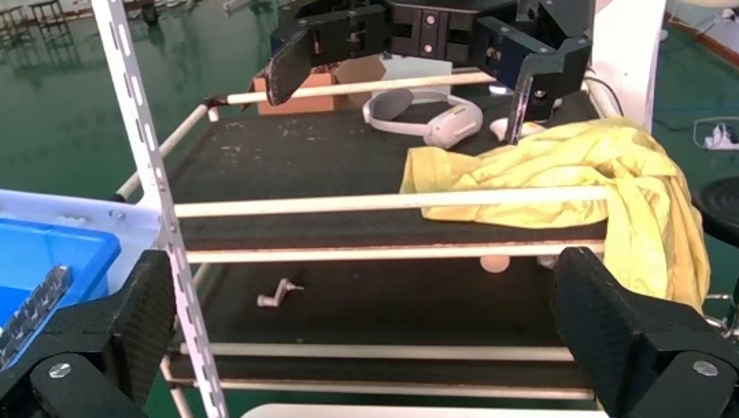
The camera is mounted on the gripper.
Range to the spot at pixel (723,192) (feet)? 5.6 ft
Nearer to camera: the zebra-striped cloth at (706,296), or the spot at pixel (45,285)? No zebra-striped cloth visible
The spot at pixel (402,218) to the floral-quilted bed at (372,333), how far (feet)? Not in frame
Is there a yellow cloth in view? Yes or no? Yes
